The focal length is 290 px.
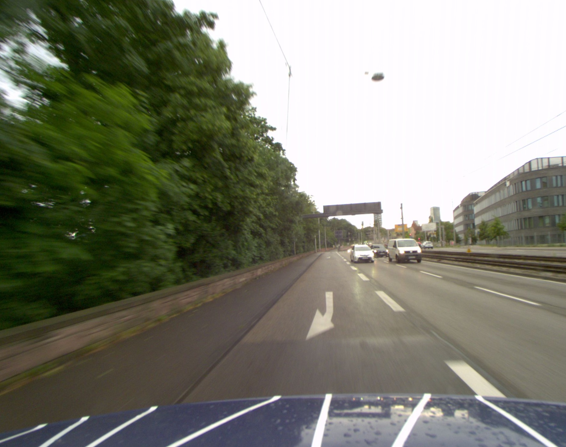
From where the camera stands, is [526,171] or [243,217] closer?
[243,217]

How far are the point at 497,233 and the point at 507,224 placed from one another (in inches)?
602

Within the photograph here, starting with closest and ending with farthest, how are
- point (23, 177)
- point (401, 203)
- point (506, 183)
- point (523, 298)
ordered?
point (23, 177)
point (523, 298)
point (401, 203)
point (506, 183)

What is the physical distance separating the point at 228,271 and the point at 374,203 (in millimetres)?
27144

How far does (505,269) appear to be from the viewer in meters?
13.4

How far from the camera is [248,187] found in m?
12.3

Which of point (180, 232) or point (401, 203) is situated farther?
point (401, 203)

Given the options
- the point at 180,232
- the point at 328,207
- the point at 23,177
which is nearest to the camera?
the point at 23,177

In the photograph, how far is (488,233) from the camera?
53985 mm

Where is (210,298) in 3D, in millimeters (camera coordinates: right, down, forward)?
(-2074, 2256, 8958)

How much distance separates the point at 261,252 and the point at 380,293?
380 inches

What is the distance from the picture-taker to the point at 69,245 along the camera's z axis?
29.1 ft

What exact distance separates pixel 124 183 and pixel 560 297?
11.4m

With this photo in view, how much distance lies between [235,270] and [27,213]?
10105mm

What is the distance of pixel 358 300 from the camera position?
332 inches

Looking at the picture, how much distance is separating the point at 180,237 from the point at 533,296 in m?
10.2

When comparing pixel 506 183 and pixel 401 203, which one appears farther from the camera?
pixel 506 183

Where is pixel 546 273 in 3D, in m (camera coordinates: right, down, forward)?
(11.21, 2.07, 10.62)

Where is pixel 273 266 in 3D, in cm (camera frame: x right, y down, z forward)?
(-47, 274, 1846)

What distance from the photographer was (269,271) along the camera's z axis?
1720cm

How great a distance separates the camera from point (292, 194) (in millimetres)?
26491

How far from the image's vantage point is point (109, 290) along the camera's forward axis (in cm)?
673

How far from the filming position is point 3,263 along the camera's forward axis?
185 inches
